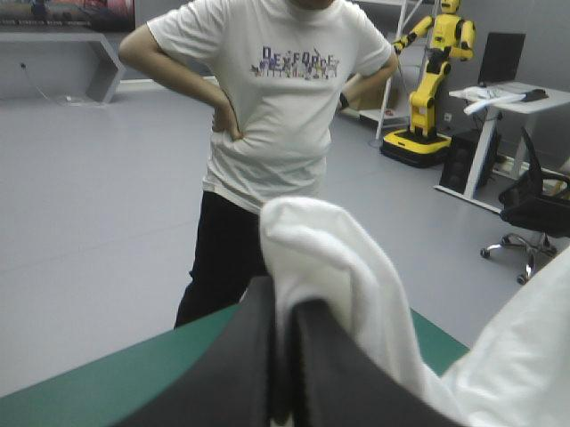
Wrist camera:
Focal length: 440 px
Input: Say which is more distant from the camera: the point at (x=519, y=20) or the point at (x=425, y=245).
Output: That would be the point at (x=519, y=20).
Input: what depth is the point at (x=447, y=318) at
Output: It's about 2.22 meters away.
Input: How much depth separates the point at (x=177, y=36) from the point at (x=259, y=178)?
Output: It's 0.18 meters farther away.
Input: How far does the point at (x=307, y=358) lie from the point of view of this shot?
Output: I'd estimate 0.08 meters.
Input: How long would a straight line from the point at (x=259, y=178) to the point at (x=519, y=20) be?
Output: 3.42 meters
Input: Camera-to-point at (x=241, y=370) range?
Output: The depth is 0.07 meters.
